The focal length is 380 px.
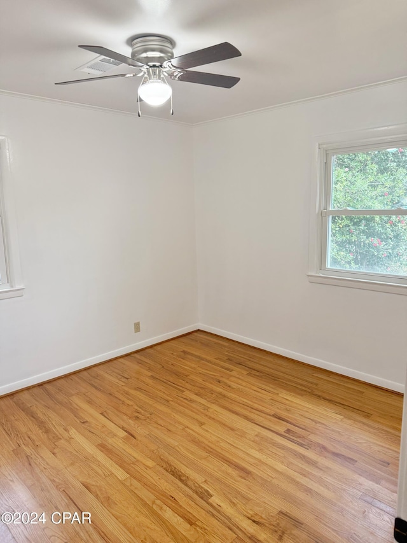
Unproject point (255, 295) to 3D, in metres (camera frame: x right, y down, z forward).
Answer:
(0.57, 0.25, 4.10)

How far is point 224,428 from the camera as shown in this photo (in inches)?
106

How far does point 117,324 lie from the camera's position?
3980 mm

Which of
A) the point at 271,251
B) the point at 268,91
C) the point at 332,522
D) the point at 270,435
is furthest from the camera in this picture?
the point at 271,251

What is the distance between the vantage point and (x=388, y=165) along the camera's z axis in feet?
9.95

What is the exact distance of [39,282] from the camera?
3371 mm

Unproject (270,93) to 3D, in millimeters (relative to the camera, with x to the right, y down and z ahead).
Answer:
(558, -1475, 3152)

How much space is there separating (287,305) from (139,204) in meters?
1.86

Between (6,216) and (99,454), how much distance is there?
202 cm

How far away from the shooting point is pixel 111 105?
11.4 ft

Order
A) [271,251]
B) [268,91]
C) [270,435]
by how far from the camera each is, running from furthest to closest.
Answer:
1. [271,251]
2. [268,91]
3. [270,435]

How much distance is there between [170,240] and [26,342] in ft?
6.05

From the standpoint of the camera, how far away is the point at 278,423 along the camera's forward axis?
2.76 m

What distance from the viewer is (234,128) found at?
3.97m

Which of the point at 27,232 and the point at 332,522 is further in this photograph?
the point at 27,232

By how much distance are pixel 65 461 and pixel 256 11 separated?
2728 mm

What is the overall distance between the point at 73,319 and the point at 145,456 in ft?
5.43

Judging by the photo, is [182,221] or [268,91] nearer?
[268,91]

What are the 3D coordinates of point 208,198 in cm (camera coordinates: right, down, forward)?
(6, -85, 439)

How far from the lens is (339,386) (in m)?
3.27

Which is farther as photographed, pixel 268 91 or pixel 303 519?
pixel 268 91

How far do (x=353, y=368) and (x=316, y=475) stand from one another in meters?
1.39

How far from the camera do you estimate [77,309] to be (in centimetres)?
365
